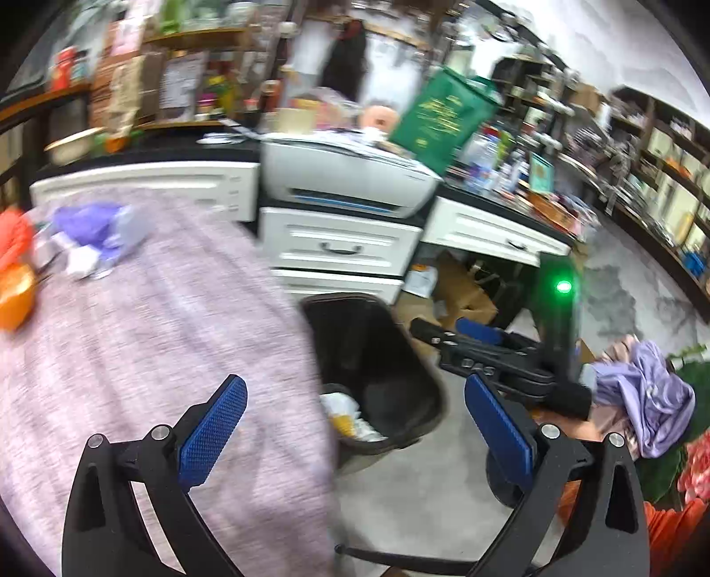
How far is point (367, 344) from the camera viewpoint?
59.6cm

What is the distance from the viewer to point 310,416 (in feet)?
0.549

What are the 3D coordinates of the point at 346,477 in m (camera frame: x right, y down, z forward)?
(-0.029, 0.561, 0.720)

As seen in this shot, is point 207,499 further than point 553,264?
No

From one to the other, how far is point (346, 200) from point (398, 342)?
358 mm

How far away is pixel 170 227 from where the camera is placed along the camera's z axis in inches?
11.18

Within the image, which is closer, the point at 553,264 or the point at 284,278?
the point at 553,264

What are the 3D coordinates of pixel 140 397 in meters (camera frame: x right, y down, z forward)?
(-0.147, 0.068, 0.133)

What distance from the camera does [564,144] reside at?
35.07 inches

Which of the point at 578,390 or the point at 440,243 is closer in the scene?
the point at 578,390

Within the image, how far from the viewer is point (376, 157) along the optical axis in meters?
0.547

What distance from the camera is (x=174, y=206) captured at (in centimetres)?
32.4

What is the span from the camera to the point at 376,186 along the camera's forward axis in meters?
0.596

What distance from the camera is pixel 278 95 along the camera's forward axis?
2.227 feet

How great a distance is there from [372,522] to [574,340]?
2.675ft

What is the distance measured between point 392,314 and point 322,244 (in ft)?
0.990

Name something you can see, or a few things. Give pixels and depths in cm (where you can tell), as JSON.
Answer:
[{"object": "purple wrapper", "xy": [95, 226]}, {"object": "pinkish-lilac cloth", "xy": [155, 337], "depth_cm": 17.2}]

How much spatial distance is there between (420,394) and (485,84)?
889mm
